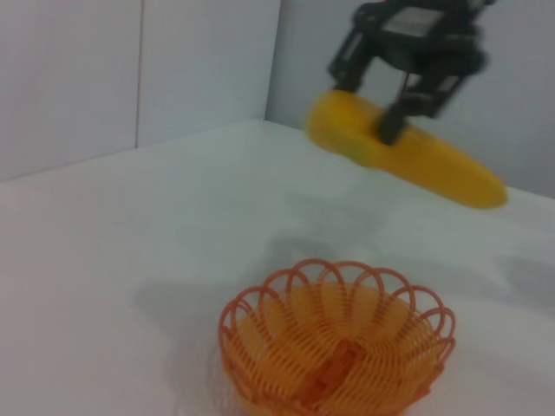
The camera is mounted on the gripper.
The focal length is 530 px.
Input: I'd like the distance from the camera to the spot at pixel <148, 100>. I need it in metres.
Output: 0.73 m
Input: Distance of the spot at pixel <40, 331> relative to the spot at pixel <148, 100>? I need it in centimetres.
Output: 44 cm
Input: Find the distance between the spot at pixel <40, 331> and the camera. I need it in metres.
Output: 0.35 m
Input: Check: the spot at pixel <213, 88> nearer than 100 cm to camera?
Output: yes
